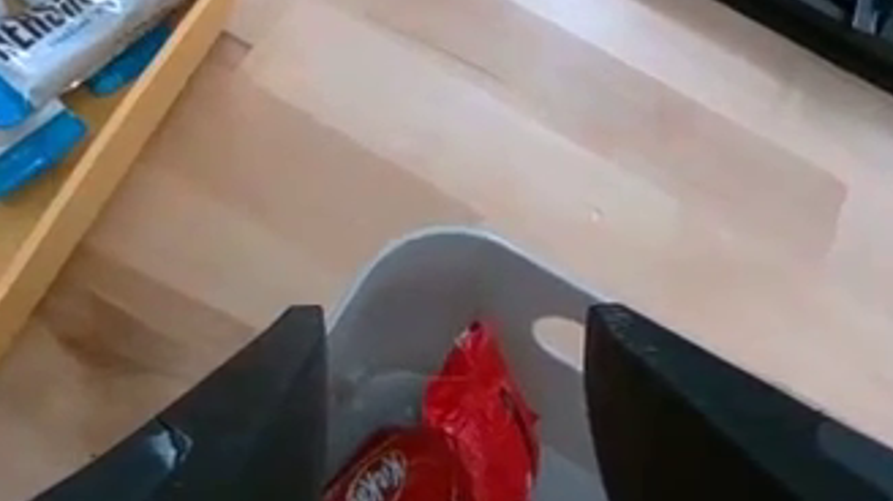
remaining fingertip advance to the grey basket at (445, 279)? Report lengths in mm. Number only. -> 89
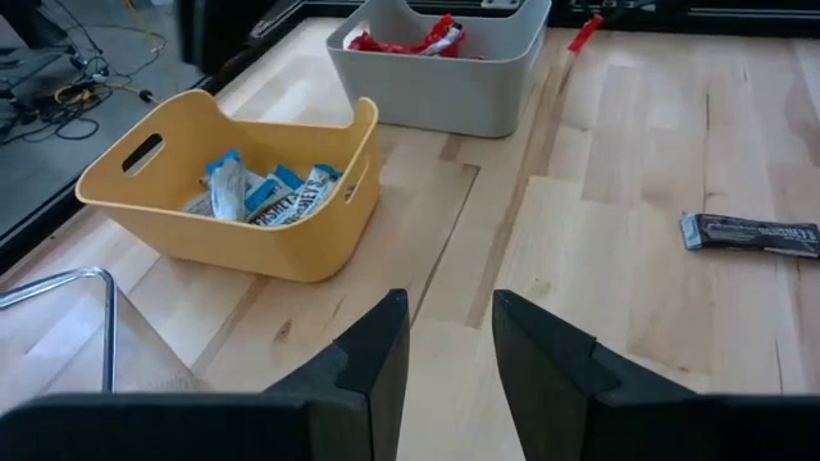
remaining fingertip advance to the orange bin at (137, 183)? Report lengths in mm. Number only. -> 235
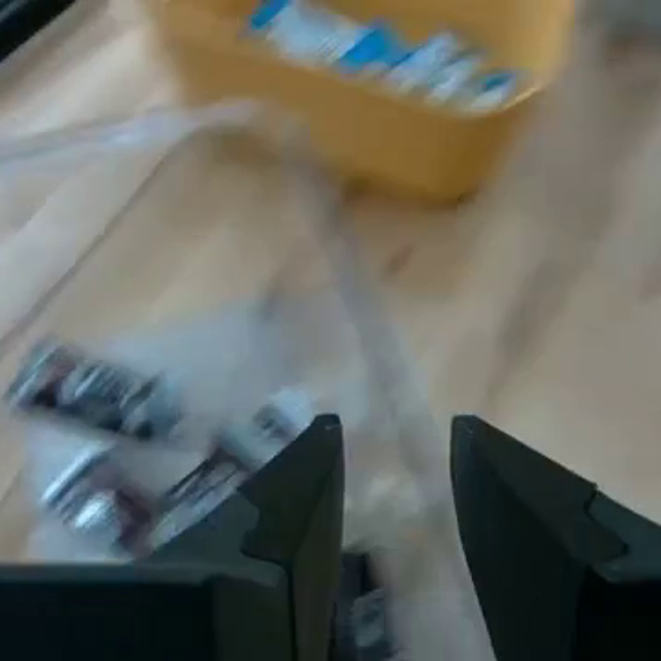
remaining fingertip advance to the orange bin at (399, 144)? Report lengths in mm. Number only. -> 198
